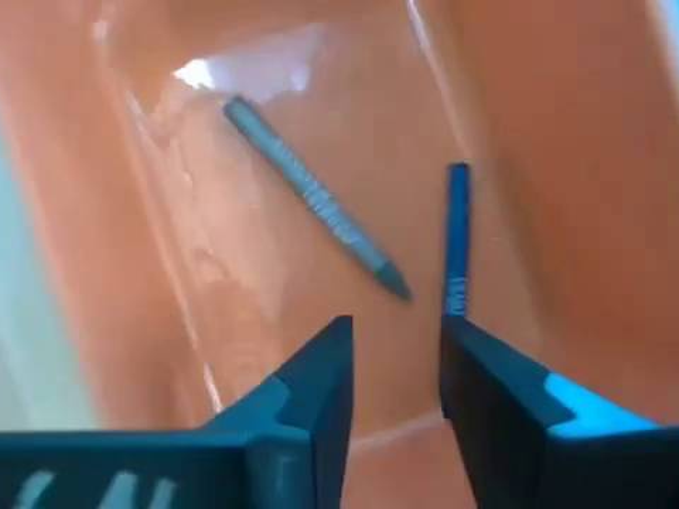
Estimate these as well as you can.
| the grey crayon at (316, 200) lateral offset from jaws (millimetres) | 25 to the left |
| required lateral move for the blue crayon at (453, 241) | right |
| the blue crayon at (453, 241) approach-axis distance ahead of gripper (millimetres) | 54 |
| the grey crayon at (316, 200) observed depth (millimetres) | 157 |
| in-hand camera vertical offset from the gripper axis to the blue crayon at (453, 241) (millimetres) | 5 up |
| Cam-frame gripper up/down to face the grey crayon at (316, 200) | up |
